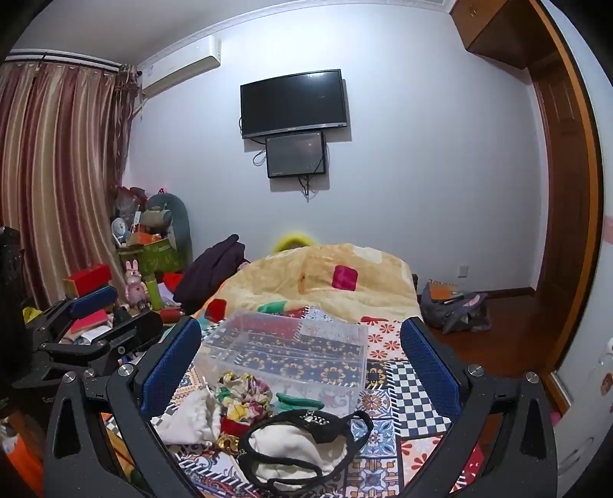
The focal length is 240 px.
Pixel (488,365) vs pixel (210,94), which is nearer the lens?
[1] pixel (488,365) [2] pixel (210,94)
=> 1
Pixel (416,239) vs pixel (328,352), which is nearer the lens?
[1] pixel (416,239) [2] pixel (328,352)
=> 2
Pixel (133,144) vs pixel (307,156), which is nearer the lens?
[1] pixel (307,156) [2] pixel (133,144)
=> 1
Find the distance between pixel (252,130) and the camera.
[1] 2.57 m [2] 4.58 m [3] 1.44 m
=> 3
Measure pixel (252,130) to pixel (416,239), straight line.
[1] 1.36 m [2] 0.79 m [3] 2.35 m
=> 1
